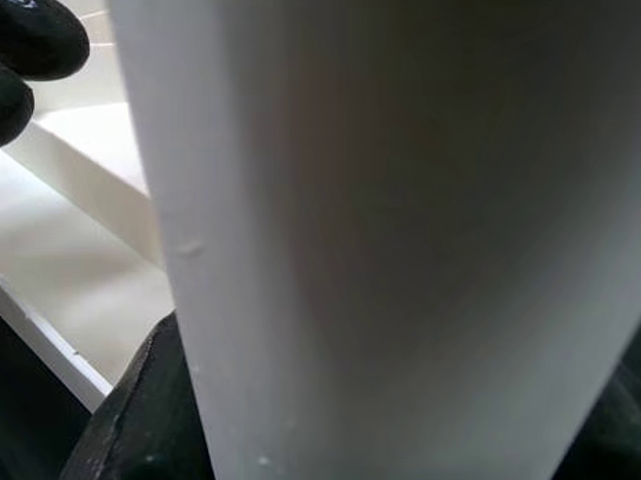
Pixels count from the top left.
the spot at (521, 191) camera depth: 4.9 cm.
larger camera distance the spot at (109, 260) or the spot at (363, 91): The spot at (109, 260).
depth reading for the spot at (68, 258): 21.8 cm.
